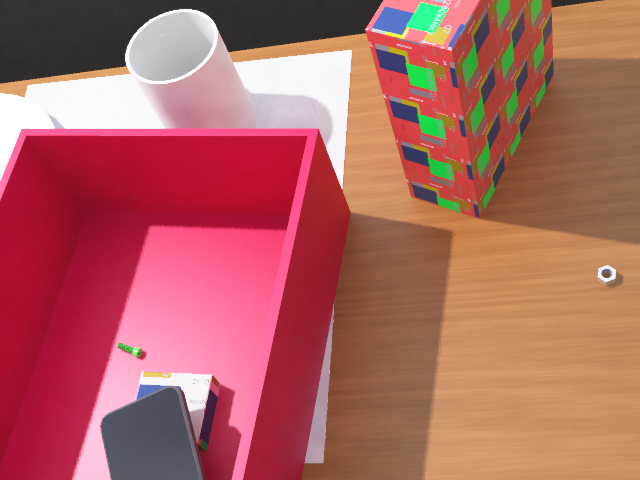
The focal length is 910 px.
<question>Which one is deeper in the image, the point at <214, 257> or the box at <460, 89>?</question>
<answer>The point at <214, 257></answer>
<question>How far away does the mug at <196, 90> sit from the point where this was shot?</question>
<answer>776 millimetres</answer>
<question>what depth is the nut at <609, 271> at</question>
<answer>703 millimetres</answer>
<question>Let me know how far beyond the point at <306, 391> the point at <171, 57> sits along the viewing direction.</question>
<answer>158 millimetres</answer>
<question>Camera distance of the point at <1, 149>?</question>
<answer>924 millimetres</answer>
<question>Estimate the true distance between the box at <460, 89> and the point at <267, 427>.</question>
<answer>261 millimetres</answer>
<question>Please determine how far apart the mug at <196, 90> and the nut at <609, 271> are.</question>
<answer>368 millimetres</answer>
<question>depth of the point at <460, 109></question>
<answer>636 millimetres</answer>
